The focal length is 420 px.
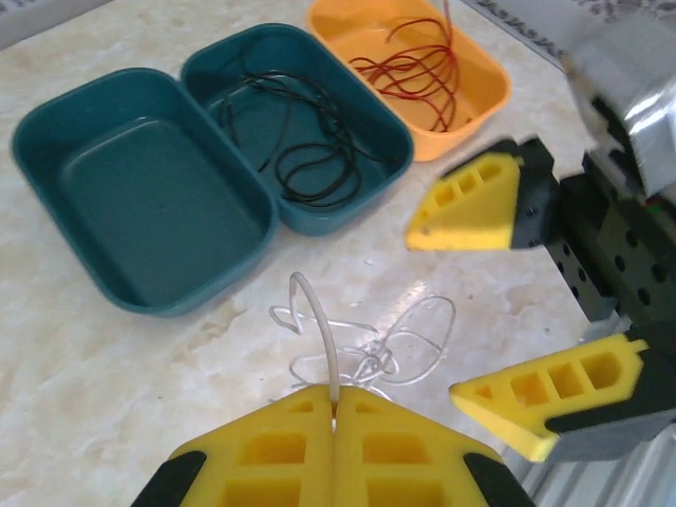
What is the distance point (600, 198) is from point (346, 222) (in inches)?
10.96

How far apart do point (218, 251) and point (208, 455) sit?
0.37 m

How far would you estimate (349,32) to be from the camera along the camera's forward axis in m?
0.56

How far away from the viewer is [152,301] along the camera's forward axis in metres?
0.39

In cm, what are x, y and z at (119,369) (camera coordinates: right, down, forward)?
(-18.6, 9.9, 36.4)

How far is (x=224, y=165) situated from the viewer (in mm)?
425

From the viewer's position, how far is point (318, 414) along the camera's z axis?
77 millimetres

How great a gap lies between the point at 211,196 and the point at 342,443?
0.40 m

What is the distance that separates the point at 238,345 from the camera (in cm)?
38.6

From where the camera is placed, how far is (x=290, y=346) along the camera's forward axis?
1.284ft

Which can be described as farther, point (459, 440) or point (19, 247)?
point (19, 247)

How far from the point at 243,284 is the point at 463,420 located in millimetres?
245

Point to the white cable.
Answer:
(330, 359)

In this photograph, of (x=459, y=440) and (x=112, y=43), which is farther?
(x=112, y=43)

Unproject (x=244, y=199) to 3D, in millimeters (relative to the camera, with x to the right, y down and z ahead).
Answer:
(-89, -60, 430)

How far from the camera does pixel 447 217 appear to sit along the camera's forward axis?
204 millimetres

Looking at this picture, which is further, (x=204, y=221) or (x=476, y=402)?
(x=204, y=221)

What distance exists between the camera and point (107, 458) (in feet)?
1.10
